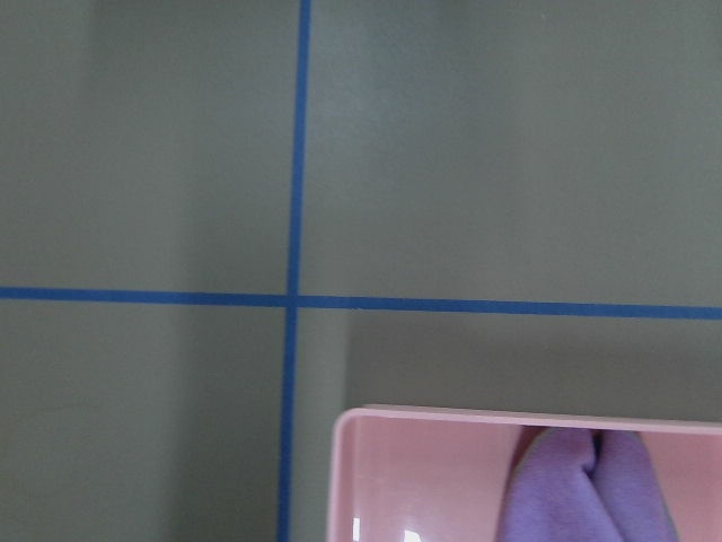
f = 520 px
Which one is farther, camera-wise: the point at column 465, row 51 or the point at column 635, row 478?
The point at column 465, row 51 is the more distant one.
Distance between the point at column 465, row 51 and the point at column 204, row 230 please
11.1 in or so.
At what distance from the camera does the point at column 361, row 255 appear?
17.6 in, roughly.
Depth reading at the point at column 674, row 483?
16.1 in or so.
depth from camera for the point at column 105, row 158
It's roughly 18.4 in from the lens.
In this picture, how far from the camera is the point at column 204, row 230?
Depth: 17.9 in.
